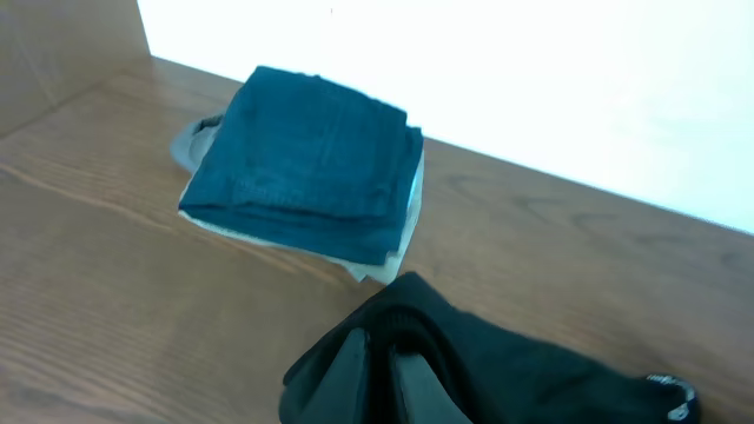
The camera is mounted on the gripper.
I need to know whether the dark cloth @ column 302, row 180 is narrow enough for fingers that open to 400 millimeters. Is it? Yes
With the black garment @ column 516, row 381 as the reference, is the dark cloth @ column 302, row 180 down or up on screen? up
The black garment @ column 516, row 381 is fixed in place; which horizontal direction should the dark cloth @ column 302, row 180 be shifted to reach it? right
